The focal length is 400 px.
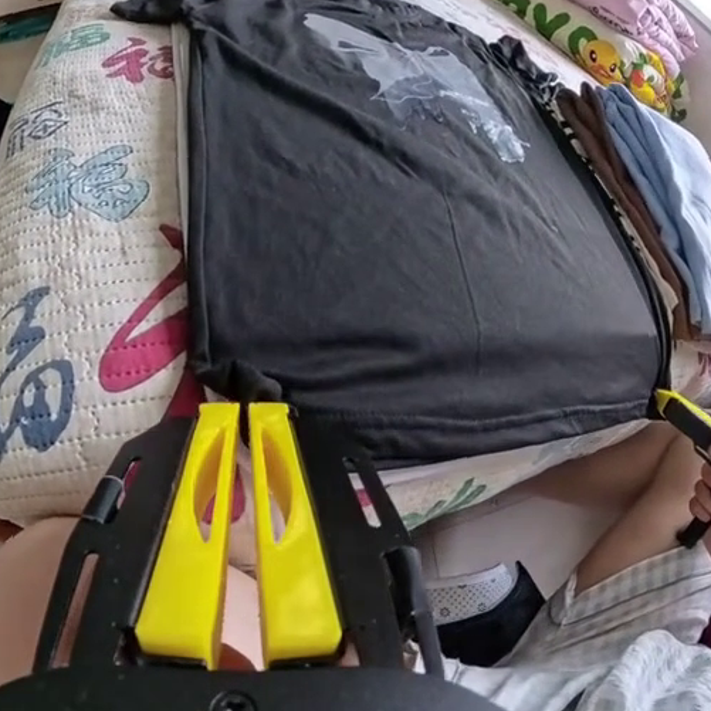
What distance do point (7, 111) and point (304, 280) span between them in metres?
0.629

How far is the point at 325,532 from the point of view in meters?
0.078

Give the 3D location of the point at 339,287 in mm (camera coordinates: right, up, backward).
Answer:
(-8, 38, -226)

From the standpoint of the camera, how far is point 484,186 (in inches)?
13.05

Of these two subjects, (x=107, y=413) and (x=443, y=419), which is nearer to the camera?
(x=107, y=413)

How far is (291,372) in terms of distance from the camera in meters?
0.195

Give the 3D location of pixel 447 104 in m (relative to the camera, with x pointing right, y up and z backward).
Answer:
(0.111, 0.264, -0.385)

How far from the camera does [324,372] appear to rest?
7.92 inches

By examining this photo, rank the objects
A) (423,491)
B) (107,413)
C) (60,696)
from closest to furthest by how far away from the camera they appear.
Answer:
(60,696) → (107,413) → (423,491)

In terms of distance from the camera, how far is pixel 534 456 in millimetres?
318

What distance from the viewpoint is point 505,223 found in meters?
0.319

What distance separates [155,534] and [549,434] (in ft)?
0.860

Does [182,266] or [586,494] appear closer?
[182,266]

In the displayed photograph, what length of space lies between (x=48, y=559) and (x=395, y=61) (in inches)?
21.03

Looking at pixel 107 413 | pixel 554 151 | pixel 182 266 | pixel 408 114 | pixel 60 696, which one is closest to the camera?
pixel 60 696

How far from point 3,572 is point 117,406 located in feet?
0.310

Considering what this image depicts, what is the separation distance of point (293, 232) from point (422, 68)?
343mm

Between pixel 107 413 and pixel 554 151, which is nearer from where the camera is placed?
pixel 107 413

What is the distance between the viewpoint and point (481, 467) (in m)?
0.281

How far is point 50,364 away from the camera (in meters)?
0.153

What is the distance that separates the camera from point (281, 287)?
0.694ft

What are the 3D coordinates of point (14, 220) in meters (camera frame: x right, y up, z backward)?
(-0.209, 0.095, -0.185)

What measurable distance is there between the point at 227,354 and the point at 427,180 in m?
0.215
